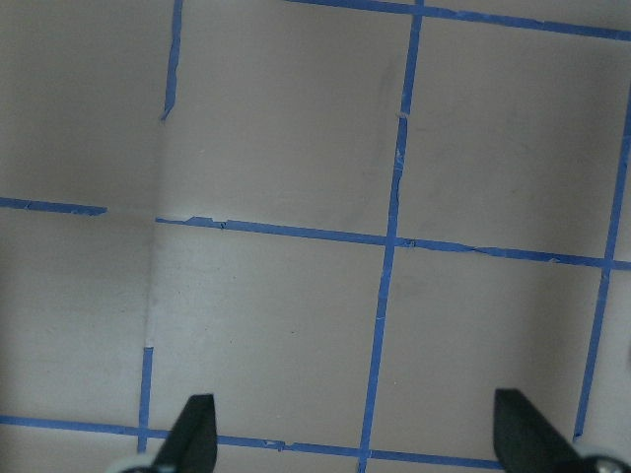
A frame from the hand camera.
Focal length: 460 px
Can you tell how far point 208,138 is from the camera?
Answer: 18.8 inches
Quick check: how far is point 492,45 from point 105,145?
Answer: 16.3 inches
How far does point 105,145 lie from the point of view of this shot?
Answer: 18.7 inches
Given 30 inches, is point 475,360 nearer the camera than that? Reply YES or NO.
Answer: YES
